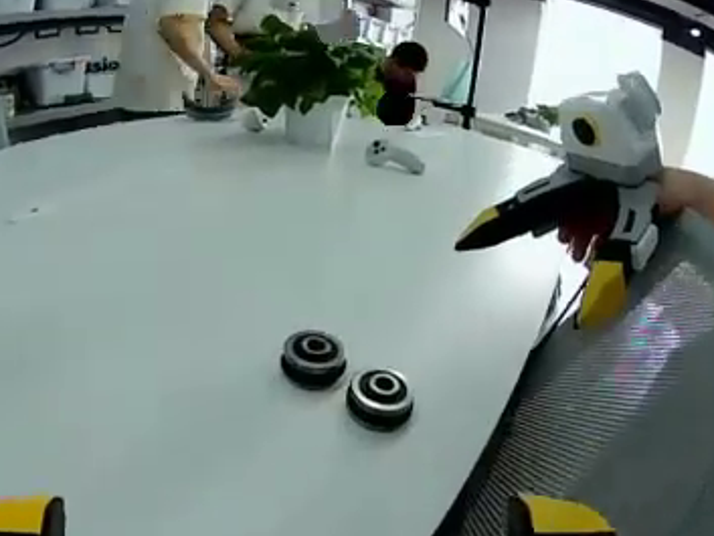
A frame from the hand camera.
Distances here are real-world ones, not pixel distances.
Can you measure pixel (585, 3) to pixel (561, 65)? It comes to 35.3 in.
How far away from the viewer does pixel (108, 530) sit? Roughly 6.3 in from the viewpoint.
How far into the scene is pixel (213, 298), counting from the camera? About 16.3 in from the camera.
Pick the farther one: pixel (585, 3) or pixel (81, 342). Pixel (585, 3) lies farther out.
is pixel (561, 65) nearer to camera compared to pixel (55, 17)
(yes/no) no
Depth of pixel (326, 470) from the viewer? The camera is 9.6 in from pixel (326, 470).
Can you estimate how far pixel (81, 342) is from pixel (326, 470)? Around 8.8 in, point to point.
